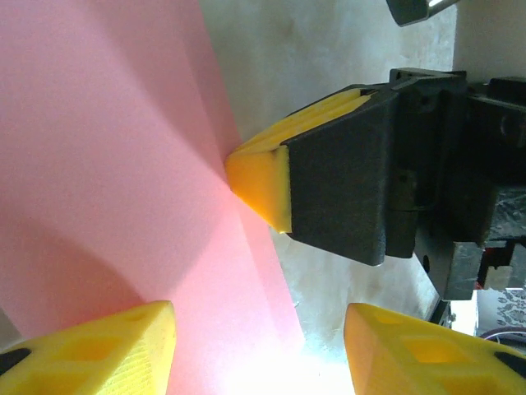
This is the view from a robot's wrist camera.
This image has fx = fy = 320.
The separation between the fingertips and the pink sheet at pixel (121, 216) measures 5.9cm.
